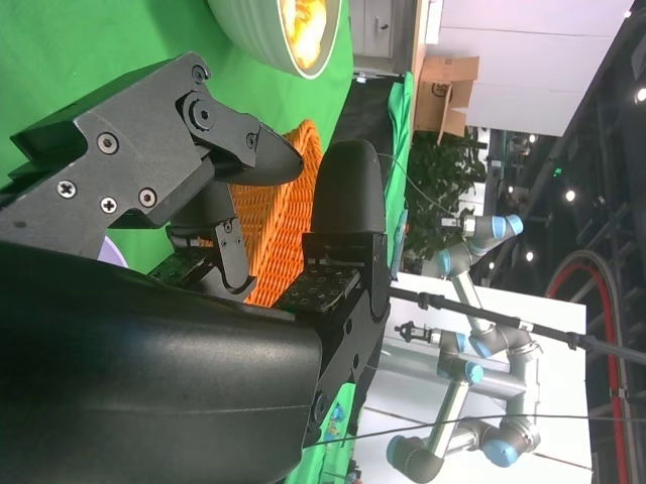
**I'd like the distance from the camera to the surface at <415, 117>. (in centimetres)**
264

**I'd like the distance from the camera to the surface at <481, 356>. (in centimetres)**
179

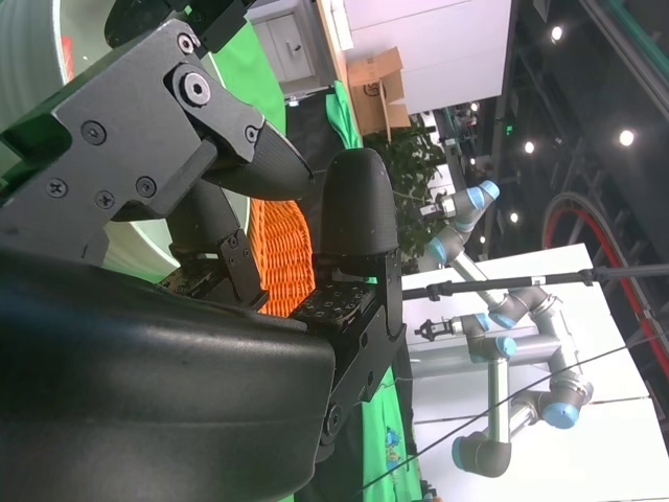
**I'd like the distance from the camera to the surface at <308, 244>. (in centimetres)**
56

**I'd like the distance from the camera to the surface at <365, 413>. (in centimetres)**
90

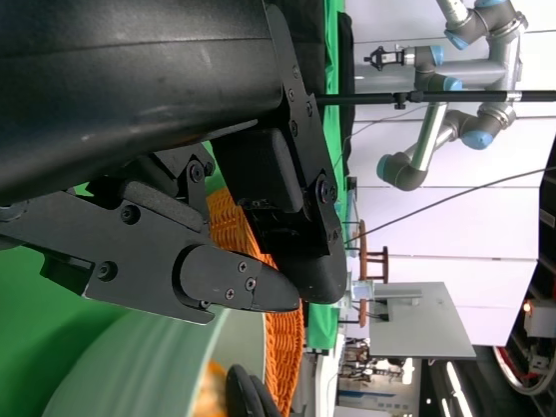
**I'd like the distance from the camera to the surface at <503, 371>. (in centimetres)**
544

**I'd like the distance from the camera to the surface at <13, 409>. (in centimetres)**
20

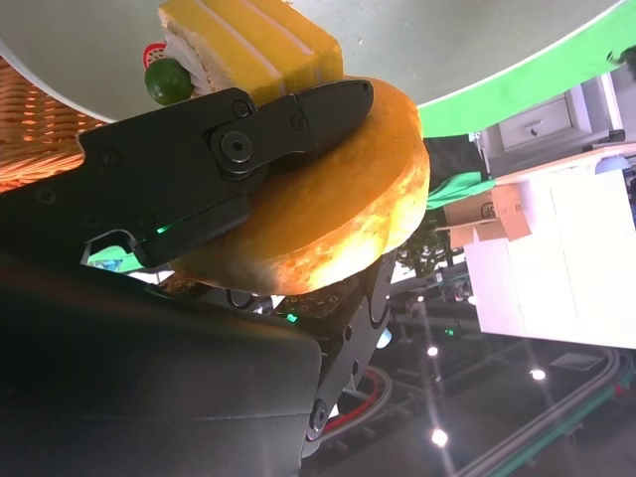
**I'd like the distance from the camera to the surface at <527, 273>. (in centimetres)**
262

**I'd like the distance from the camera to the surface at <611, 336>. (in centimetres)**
227

